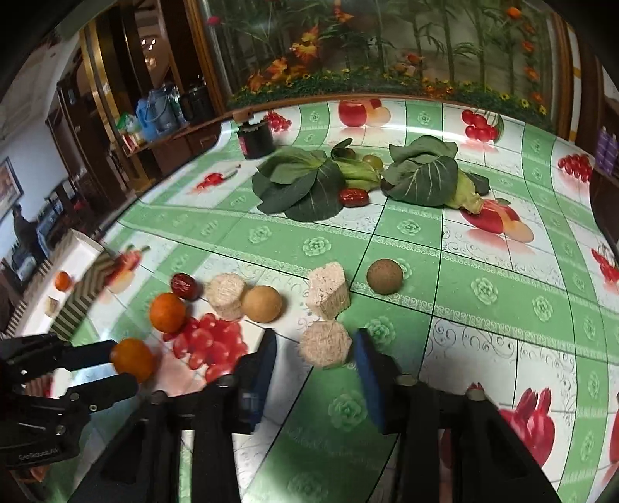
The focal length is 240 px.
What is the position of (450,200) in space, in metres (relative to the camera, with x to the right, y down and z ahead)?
(0.130, -0.070, 0.189)

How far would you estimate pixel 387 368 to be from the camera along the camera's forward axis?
0.089 metres

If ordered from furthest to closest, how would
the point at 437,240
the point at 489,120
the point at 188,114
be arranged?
1. the point at 188,114
2. the point at 489,120
3. the point at 437,240

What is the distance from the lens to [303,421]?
11.0cm

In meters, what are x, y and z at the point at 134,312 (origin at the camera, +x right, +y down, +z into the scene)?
(-0.170, 0.035, 0.181)

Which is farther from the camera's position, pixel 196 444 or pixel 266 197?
pixel 266 197

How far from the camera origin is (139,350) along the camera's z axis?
127 millimetres

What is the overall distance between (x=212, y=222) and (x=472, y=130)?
38.8 centimetres

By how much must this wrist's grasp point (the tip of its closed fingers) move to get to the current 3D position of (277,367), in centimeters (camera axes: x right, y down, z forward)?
(-2.1, 1.8, 0.3)

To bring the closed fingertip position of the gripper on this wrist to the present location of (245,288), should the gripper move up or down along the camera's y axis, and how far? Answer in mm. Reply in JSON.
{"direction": "up", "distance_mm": 28}

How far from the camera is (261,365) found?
0.091 meters

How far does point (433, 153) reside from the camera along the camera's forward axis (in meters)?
0.199

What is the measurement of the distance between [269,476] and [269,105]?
1.293 meters

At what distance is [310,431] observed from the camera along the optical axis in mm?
106

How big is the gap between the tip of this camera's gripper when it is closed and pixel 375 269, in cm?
5.8

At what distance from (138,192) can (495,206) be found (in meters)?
2.561

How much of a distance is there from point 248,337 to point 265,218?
0.421ft

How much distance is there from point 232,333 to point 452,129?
1.281 feet

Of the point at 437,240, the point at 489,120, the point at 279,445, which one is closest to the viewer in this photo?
the point at 279,445

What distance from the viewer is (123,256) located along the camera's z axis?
0.820ft

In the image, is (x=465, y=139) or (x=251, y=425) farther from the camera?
(x=465, y=139)

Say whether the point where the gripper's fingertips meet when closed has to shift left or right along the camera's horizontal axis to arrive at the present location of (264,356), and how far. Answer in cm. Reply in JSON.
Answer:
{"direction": "left", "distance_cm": 2.1}

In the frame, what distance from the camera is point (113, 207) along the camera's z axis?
255.4 cm

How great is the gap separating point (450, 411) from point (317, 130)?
43.7cm

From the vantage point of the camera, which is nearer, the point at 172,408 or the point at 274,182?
the point at 172,408

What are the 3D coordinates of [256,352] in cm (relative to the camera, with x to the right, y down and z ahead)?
(-2.4, 3.4, 9.9)

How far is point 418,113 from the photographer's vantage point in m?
0.279
